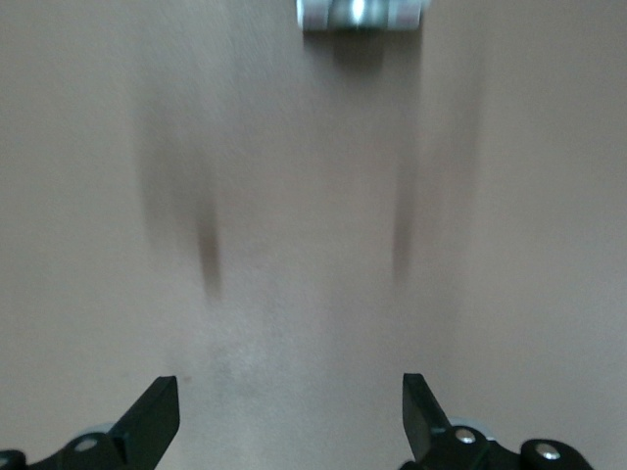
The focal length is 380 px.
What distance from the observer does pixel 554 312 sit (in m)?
0.209

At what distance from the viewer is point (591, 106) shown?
182 mm

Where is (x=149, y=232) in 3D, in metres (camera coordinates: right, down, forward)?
(-0.079, -0.003, 0.179)

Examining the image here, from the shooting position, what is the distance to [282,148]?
0.574ft

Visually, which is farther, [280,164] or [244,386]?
[244,386]

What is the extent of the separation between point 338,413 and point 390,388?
3.3 centimetres

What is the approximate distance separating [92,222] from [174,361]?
81 millimetres

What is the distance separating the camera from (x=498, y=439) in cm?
22.7

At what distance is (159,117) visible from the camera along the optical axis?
0.548 feet

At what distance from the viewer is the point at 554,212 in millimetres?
194

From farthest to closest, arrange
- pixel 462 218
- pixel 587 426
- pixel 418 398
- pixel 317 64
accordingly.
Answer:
pixel 587 426
pixel 462 218
pixel 317 64
pixel 418 398

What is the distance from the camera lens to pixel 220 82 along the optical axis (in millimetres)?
166

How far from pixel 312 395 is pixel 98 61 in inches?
7.53

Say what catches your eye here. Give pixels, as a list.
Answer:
- toy (361, 14)

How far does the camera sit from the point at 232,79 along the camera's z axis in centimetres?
16.6

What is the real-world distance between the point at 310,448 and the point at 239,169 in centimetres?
16.2

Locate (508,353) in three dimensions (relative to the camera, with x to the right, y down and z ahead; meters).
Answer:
(0.109, 0.065, 0.213)

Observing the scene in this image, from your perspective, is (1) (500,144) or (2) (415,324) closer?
(1) (500,144)
